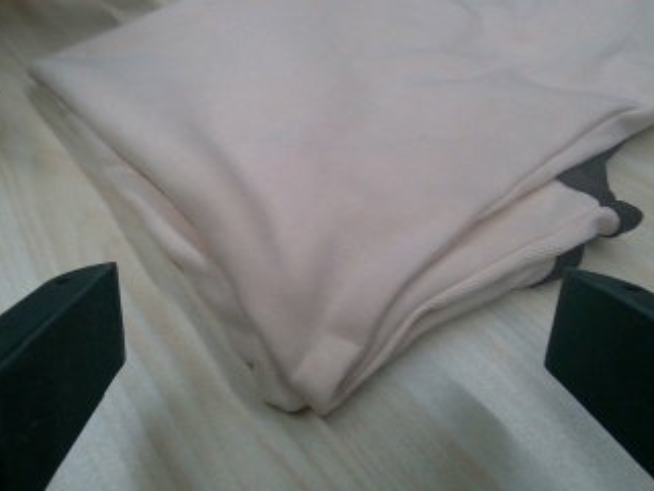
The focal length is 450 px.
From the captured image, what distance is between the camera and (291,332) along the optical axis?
10.4 centimetres

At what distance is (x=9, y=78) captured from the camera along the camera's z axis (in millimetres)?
168

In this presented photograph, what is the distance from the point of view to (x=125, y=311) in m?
0.12

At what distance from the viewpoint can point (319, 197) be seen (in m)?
0.12

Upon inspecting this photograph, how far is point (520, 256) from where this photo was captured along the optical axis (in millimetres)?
124

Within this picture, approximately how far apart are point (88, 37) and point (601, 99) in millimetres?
209

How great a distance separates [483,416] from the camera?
0.11 meters

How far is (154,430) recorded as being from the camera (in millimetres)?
99

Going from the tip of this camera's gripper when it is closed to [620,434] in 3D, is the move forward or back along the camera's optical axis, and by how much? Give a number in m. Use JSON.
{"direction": "back", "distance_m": 0.037}

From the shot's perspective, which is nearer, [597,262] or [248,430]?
[248,430]

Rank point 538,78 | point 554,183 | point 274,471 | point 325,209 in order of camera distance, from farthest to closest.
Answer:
1. point 538,78
2. point 554,183
3. point 325,209
4. point 274,471

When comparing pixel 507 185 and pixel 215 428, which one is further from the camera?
pixel 507 185

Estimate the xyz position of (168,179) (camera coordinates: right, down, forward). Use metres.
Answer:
(-0.046, -0.019, 0.124)

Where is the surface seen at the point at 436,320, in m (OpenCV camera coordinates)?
(0.028, 0.020, 0.120)

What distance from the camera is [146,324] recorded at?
0.11 meters

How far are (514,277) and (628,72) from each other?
129 millimetres

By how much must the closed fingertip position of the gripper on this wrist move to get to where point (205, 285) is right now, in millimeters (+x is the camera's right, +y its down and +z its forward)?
(-32, 4, 6)

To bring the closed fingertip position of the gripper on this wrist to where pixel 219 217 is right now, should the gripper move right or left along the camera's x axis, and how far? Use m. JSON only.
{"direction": "left", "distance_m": 0.028}

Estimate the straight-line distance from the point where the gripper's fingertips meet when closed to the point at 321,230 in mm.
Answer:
11

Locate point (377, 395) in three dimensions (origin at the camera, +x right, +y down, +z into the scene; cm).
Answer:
(1.2, 3.7, 10.9)

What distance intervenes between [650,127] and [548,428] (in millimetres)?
131

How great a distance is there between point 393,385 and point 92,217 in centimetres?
10.1

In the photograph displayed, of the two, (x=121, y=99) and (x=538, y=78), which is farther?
(x=538, y=78)

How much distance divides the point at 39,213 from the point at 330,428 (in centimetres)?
10.9

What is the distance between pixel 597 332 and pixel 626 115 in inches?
4.85

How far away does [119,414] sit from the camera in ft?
0.33

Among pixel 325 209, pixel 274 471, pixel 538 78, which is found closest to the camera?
pixel 274 471
